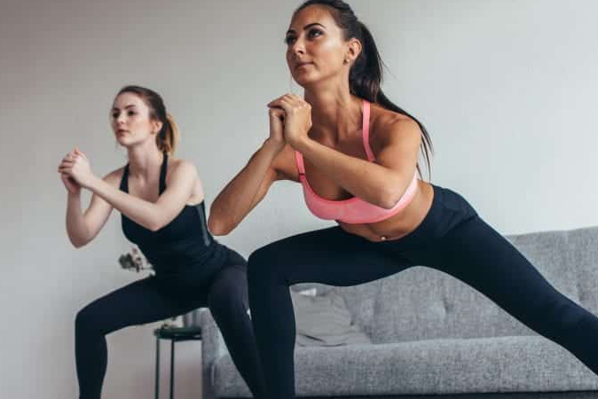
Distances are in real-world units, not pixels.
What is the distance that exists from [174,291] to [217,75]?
2.10 meters

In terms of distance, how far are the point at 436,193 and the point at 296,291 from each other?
207cm

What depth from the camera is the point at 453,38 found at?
445 centimetres

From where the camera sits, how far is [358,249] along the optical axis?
2.34 meters

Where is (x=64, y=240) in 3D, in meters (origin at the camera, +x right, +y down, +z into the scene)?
(-1.32, 0.23, 5.43)

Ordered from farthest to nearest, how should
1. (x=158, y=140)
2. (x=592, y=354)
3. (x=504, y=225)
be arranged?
(x=504, y=225) → (x=158, y=140) → (x=592, y=354)

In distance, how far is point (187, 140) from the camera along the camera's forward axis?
203 inches

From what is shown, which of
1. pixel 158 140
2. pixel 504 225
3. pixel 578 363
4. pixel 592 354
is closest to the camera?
pixel 592 354

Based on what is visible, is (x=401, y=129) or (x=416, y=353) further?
(x=416, y=353)

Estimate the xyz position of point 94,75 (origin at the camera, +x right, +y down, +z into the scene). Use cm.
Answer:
(-119, -72, 561)

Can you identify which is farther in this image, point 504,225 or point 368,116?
point 504,225

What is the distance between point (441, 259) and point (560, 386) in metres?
0.98

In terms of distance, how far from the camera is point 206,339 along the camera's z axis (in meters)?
3.80

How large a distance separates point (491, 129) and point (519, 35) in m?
0.45

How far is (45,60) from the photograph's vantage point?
5.80 metres

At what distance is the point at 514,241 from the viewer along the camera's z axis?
12.6ft

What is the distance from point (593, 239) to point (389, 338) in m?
0.93

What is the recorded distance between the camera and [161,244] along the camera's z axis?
3.20 m

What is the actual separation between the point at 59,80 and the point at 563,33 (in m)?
3.02

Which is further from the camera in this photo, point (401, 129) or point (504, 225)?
point (504, 225)

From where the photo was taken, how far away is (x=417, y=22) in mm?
4563

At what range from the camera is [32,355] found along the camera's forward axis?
5.40 m

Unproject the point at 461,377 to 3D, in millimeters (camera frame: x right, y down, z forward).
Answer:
(544, 595, 3154)
